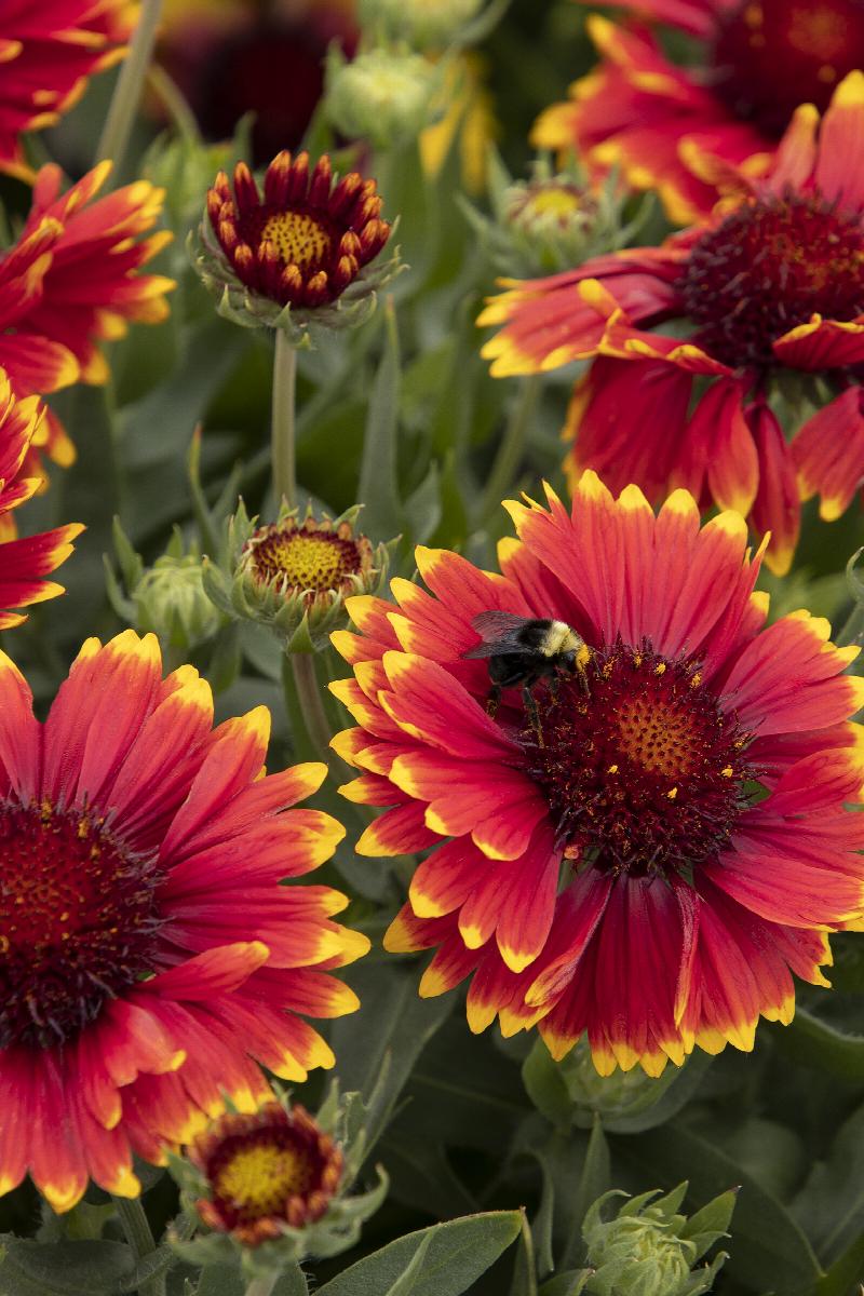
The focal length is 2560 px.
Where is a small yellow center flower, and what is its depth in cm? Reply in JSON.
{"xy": [266, 1172], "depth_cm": 30.7}
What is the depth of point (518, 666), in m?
0.37
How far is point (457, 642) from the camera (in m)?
0.37
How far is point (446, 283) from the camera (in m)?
0.55
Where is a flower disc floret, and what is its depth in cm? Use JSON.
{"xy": [637, 763], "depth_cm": 37.9}
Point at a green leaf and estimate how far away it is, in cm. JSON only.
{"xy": [383, 443], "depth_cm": 43.5}
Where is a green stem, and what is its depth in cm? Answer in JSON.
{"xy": [284, 421], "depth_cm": 40.9}
